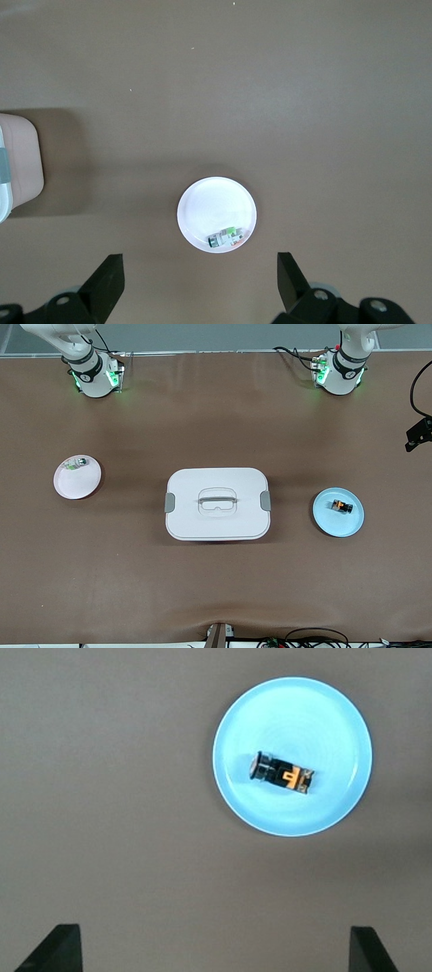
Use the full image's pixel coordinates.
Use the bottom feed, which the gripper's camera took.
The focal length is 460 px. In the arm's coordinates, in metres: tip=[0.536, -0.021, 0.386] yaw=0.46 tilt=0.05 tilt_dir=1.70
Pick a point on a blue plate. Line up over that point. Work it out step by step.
Blue plate: pixel (293, 756)
Spot straight below the gripper: (230, 818)
Offset right in the picture ≈ 0.078 m
Offset up in the picture ≈ 0.073 m
Picture right, in the arm's axes = (cos(yaw), sin(yaw)) = (cos(0.46), sin(0.46)) = (0.896, 0.444)
Picture up, in the arm's axes = (-sin(yaw), cos(yaw)) = (-0.444, 0.896)
Move = offset right · picture right + offset up · picture up = 0.078 · (0.896, 0.444) + 0.073 · (-0.444, 0.896) = (0.037, 0.100) m
Goal = tip + move = (0.536, -0.021) + (0.037, 0.100) = (0.573, 0.079) m
Length of the move = √(0.037² + 0.100²) = 0.107 m
Already lined up (within 0.02 m)? 0.107 ≥ 0.02, so no
